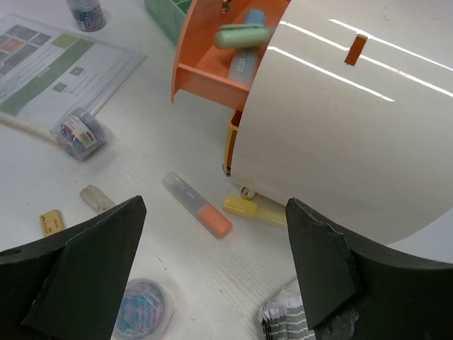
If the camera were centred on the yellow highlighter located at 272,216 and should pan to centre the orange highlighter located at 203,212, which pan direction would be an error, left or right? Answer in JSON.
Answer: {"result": "right"}
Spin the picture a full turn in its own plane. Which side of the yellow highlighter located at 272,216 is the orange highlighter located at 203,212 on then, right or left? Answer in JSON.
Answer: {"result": "left"}
